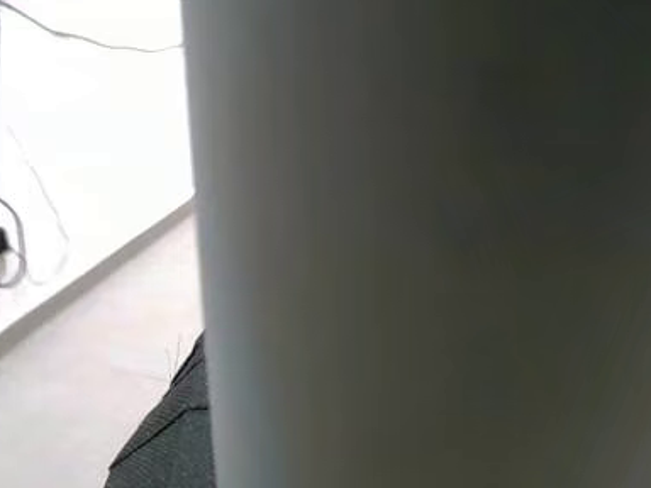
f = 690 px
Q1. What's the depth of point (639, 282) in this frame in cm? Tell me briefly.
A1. Roughly 4.7 centimeters from the viewpoint.

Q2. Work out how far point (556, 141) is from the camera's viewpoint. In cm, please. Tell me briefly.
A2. Roughly 4.4 centimeters.

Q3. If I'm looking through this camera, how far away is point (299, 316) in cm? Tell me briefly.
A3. 5.4 centimeters from the camera.

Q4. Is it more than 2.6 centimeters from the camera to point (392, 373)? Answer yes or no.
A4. Yes

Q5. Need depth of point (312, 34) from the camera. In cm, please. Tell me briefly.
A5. Around 4.6 centimeters.

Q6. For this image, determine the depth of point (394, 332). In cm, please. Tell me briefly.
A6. About 5.1 centimeters from the camera.

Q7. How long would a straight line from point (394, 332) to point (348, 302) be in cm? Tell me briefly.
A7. Roughly 0.4 centimeters in a straight line.

